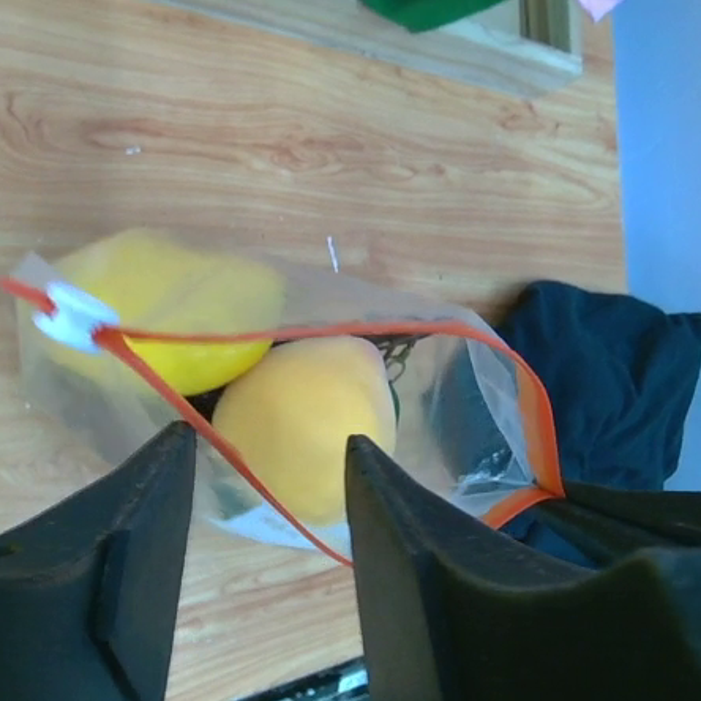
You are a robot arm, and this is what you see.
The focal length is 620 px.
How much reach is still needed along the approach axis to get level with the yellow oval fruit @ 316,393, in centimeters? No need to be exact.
6 cm
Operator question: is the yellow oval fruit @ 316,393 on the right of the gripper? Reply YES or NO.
YES
